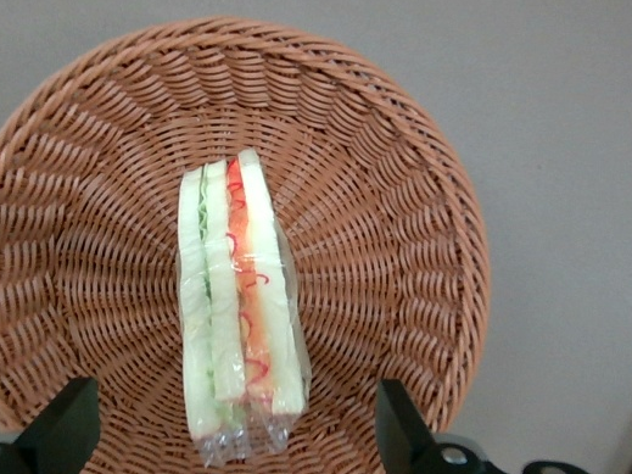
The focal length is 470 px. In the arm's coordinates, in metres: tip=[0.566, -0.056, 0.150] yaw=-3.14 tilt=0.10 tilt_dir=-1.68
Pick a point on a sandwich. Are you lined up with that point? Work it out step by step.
Sandwich: at (234, 455)
Going straight down, the gripper lands at: (245, 357)
Gap right in the picture: about -0.005 m
Gap up in the picture: about -0.043 m
Picture right, in the arm's axes = (cos(yaw), sin(yaw)) = (cos(-3.14), sin(-3.14)) = (-1.000, -0.002)
Picture up, in the arm's axes = (-sin(yaw), cos(yaw)) = (0.002, -1.000)
Move = gap right * picture right + gap up * picture up = -0.005 * (-1.000, -0.002) + (-0.043) * (0.002, -1.000) = (0.005, 0.043) m
Goal = tip + move = (0.566, -0.056) + (0.005, 0.043) = (0.571, -0.013) m
Length of the move = sqrt(0.005^2 + 0.043^2) = 0.043 m
Lined up (within 0.02 m)? 0.043 >= 0.02, so no
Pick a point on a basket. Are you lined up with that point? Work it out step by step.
Basket: at (54, 241)
Going straight down, the gripper lands at: (245, 357)
Gap right in the picture: about -0.124 m
Gap up in the picture: about 0.040 m
Picture right, in the arm's axes = (cos(yaw), sin(yaw)) = (cos(-3.14), sin(-3.14)) = (-1.000, -0.002)
Picture up, in the arm's axes = (-sin(yaw), cos(yaw)) = (0.002, -1.000)
Move = gap right * picture right + gap up * picture up = -0.124 * (-1.000, -0.002) + 0.040 * (0.002, -1.000) = (0.124, -0.040) m
Goal = tip + move = (0.566, -0.056) + (0.124, -0.040) = (0.690, -0.096) m
Length of the move = sqrt(0.124^2 + (-0.040)^2) = 0.130 m
Lined up (within 0.02 m)? 0.130 >= 0.02, so no
